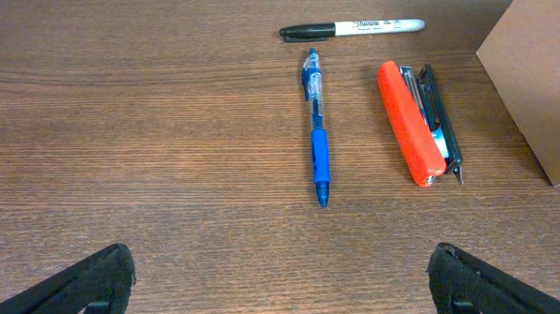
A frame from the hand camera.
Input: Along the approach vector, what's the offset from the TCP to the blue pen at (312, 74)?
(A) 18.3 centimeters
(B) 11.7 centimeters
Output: (A) 18.3 centimeters
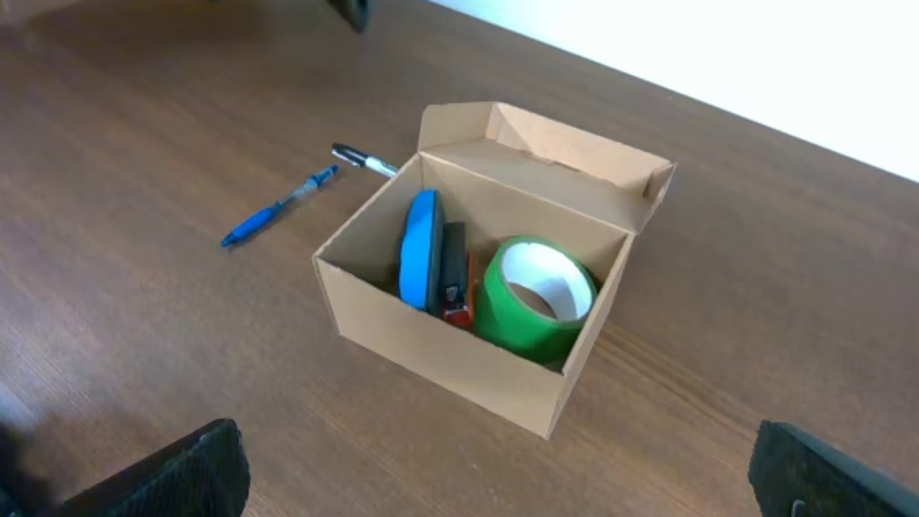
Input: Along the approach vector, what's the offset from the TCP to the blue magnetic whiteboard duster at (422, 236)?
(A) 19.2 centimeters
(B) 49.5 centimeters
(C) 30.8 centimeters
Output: (C) 30.8 centimeters
